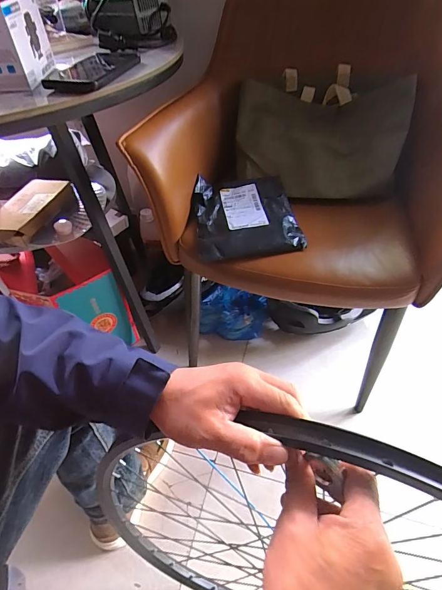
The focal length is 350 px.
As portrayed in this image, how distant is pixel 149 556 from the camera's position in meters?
0.579

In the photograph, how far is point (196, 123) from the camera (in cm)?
70.0

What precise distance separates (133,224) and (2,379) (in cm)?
99.4

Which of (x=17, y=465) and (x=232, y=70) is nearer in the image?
(x=17, y=465)

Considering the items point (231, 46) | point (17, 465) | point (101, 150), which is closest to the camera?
point (17, 465)

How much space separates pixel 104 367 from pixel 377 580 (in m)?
0.254

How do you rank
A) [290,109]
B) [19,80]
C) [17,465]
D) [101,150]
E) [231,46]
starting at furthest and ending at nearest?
[101,150] → [290,109] → [231,46] → [19,80] → [17,465]

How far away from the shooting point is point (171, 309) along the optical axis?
98.0cm

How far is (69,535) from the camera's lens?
2.310 feet

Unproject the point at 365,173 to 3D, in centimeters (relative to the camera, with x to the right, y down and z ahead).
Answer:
(29.3, -24.6, 70.9)

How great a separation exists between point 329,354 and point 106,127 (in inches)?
35.38

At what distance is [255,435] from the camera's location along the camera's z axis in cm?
28.4

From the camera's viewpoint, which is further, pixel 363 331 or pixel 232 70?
pixel 363 331

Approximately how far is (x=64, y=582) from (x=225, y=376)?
0.654 metres

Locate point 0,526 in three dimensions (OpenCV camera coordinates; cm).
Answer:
(-24.1, 25.3, 38.3)

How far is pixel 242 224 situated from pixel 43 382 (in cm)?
44.4

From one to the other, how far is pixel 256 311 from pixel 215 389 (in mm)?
700

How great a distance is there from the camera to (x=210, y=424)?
0.285 meters

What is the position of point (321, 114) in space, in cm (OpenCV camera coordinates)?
(21.0, -37.8, 73.3)

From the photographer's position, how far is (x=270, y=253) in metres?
0.614

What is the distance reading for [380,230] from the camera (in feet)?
2.126

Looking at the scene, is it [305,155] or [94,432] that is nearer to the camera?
[94,432]

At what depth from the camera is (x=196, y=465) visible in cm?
80.1
